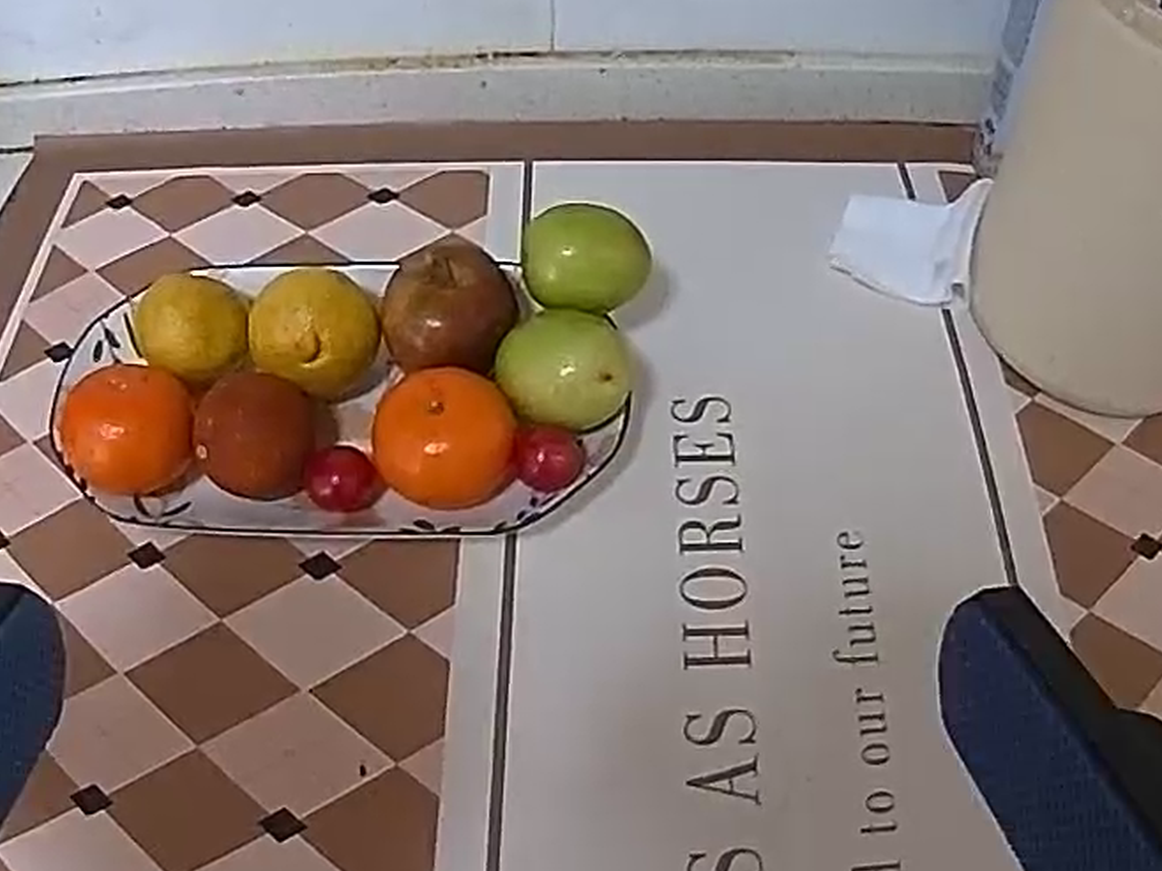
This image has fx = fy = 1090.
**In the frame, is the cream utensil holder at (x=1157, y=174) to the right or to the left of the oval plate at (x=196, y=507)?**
Right

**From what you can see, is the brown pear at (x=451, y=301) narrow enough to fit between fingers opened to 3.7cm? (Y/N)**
N

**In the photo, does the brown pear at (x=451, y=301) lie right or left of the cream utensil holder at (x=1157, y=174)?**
Left

